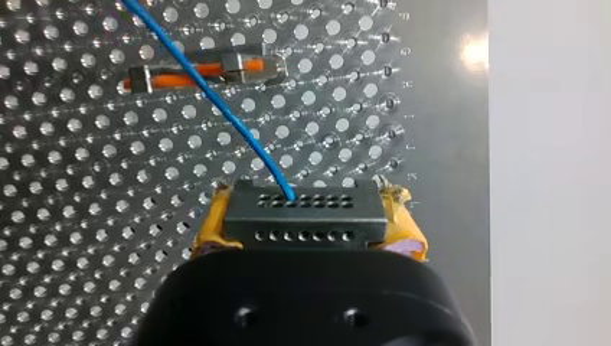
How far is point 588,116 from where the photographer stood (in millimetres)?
309

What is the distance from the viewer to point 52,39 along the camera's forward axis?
0.289 meters

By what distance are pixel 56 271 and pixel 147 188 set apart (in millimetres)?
101

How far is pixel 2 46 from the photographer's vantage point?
0.292 meters

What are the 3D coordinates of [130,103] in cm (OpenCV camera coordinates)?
(-12.1, -5.6, 29.9)

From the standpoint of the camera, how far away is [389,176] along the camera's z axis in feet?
1.049

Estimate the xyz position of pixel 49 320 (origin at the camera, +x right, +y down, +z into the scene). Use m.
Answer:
(-0.207, 0.109, 0.350)

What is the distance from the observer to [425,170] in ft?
1.036

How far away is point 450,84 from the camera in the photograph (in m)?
0.299

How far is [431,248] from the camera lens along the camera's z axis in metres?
0.332

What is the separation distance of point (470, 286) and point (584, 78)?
170mm

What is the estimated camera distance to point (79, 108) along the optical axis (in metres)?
0.300

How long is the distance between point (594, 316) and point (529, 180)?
130 millimetres

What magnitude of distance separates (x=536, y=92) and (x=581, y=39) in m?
0.044

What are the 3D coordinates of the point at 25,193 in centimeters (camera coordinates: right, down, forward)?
(-20.6, 0.6, 31.8)

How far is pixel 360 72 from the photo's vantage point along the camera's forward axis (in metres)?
0.301

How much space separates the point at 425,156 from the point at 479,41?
0.084 m

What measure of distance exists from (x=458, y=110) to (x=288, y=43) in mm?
127
